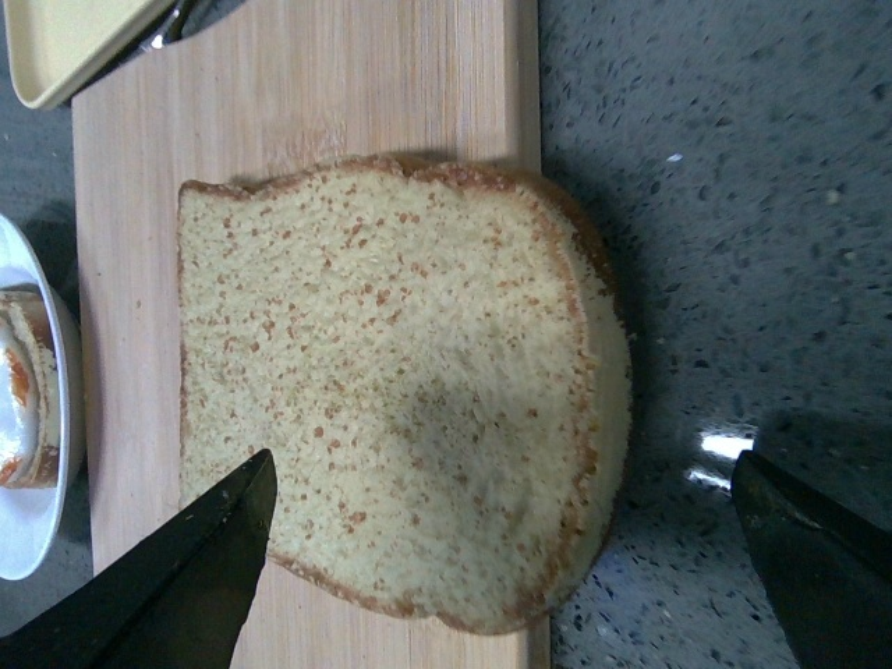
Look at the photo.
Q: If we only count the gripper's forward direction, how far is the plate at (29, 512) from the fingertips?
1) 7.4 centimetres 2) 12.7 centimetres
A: 2
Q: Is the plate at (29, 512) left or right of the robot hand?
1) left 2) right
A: 1
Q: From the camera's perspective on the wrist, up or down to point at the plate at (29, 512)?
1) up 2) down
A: 2
